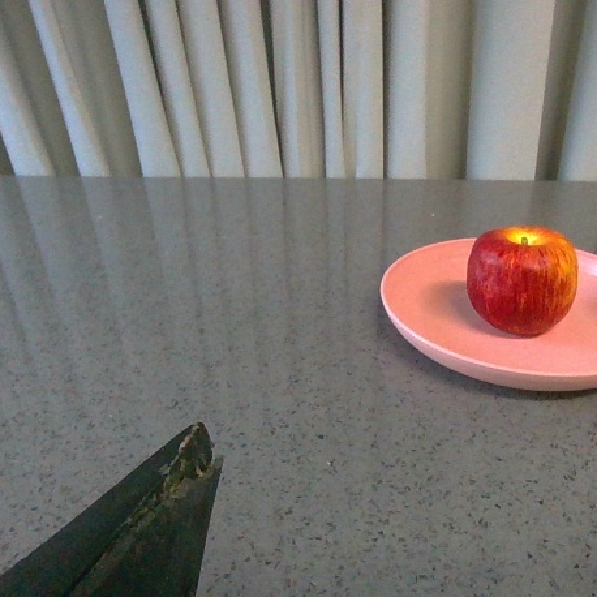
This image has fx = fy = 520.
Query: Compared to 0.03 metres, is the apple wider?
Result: yes
